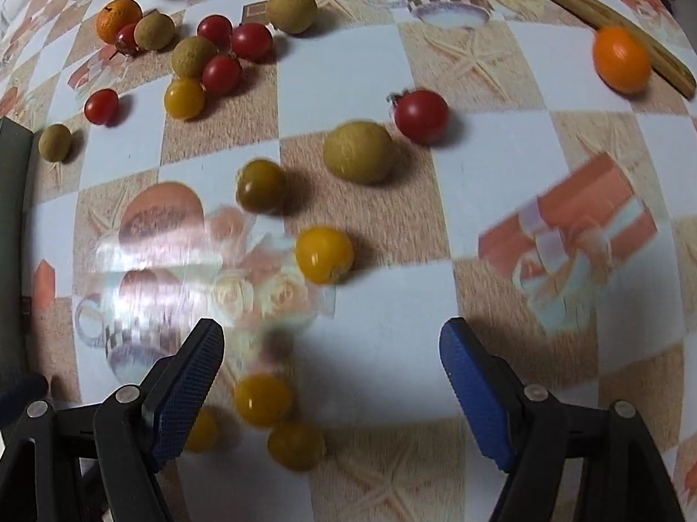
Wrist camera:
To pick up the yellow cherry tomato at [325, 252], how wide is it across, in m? Approximately 0.021 metres.
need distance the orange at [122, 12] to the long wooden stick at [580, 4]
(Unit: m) Approximately 0.303 metres.
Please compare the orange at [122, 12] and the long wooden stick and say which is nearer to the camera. The long wooden stick.
